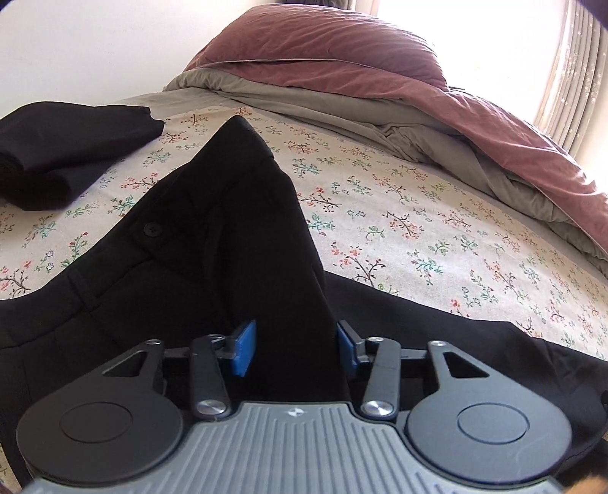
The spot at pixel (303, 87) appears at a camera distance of 0.579 meters.
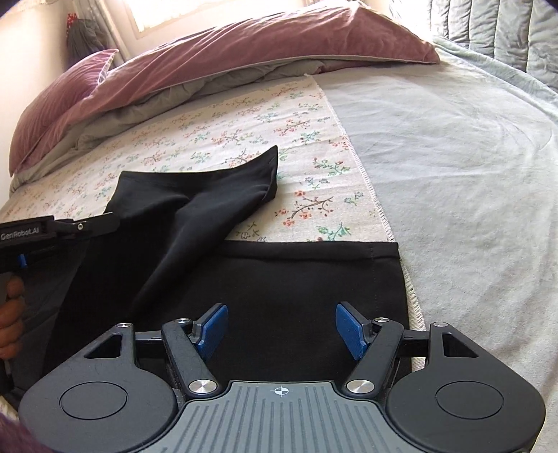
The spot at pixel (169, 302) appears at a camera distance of 0.189 meters.
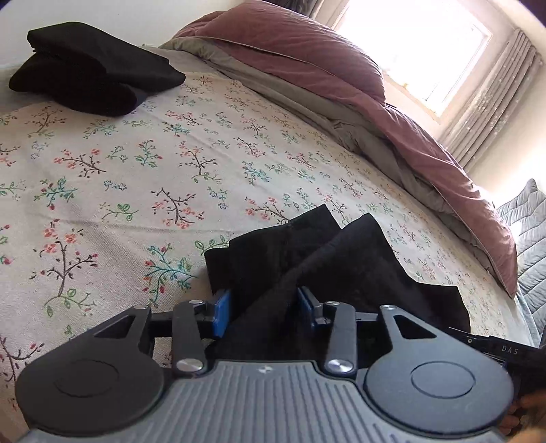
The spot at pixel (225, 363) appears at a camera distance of 0.061 meters.
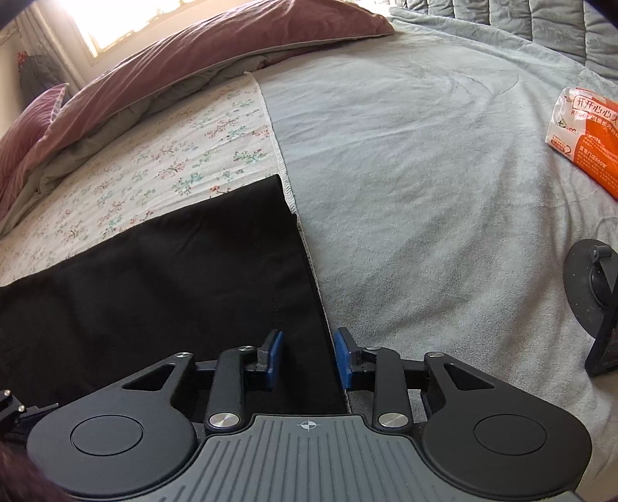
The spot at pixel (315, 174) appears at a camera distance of 0.257 meters.
